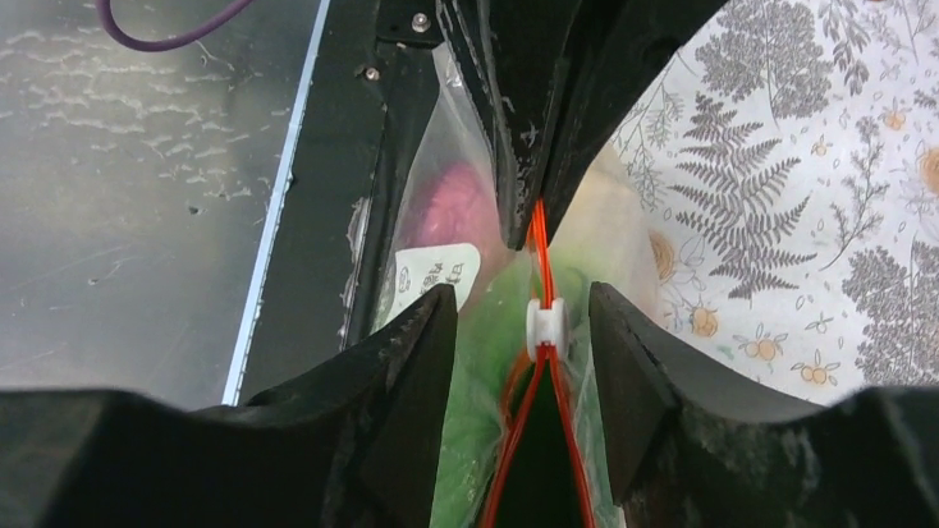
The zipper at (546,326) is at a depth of 137 millimeters.
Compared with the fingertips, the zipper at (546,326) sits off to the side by 6 millimeters to the right.
